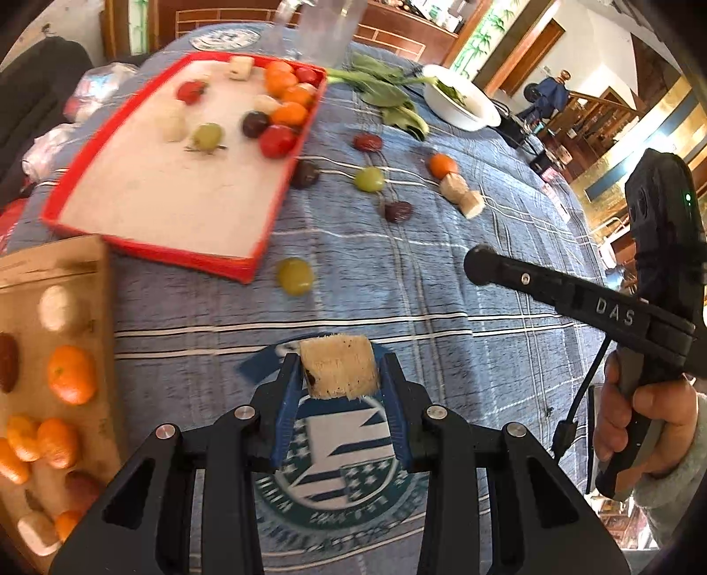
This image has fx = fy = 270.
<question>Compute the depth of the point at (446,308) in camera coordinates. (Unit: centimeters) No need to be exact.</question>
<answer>21</answer>
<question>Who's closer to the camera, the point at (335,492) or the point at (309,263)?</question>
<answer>point at (335,492)</answer>
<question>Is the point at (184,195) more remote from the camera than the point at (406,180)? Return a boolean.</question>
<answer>False</answer>
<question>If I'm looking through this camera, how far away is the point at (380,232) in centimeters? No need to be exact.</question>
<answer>22</answer>
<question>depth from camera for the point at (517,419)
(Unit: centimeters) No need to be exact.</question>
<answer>20</answer>
